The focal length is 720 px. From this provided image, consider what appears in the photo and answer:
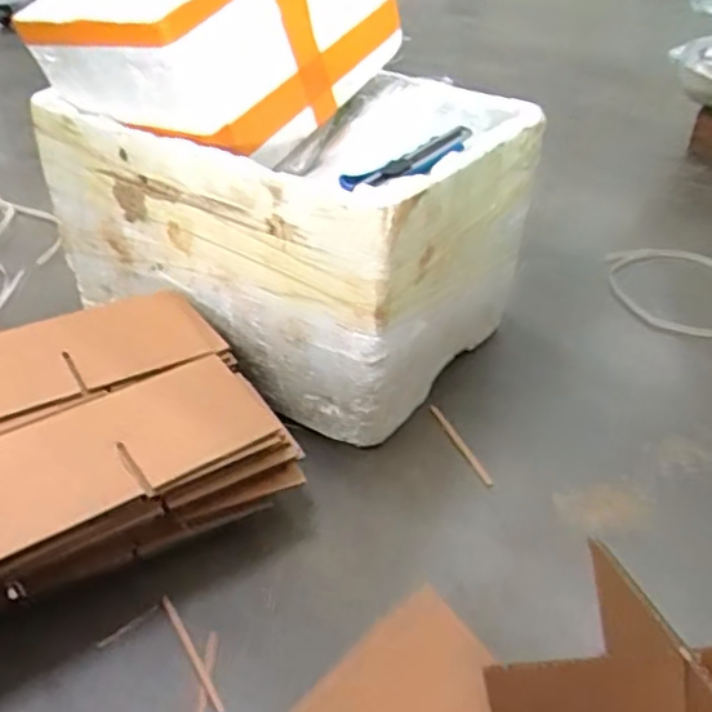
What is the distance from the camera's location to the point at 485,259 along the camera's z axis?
0.856m

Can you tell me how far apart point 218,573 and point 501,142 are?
1.707 feet

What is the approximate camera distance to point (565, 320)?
3.426 feet

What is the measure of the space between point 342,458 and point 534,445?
22.7 cm

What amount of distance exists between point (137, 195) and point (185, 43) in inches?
7.54

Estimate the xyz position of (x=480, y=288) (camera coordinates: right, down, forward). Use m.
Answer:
(0.151, -0.082, 0.879)

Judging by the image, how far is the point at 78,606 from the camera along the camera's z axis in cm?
62.5

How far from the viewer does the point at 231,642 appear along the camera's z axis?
2.010ft

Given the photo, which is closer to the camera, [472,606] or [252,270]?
[472,606]

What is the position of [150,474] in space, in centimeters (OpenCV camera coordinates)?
(-17.3, 9.9, 60.7)

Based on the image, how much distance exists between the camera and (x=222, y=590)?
0.659m

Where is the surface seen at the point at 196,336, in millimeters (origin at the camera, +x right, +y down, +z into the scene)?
(-164, -21, 745)

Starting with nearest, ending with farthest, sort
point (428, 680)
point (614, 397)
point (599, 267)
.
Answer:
point (428, 680) → point (614, 397) → point (599, 267)

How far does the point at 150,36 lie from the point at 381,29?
0.341 m

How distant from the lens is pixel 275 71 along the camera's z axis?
0.749m

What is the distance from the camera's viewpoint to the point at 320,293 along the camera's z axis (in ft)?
2.301

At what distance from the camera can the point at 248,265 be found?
0.742 meters

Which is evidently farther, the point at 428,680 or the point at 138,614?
the point at 138,614

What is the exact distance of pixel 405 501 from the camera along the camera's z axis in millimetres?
737

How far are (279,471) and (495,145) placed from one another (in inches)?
16.02

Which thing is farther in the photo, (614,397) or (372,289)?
(614,397)

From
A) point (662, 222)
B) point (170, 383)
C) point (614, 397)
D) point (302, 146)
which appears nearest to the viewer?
point (170, 383)

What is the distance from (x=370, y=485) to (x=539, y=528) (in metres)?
0.174
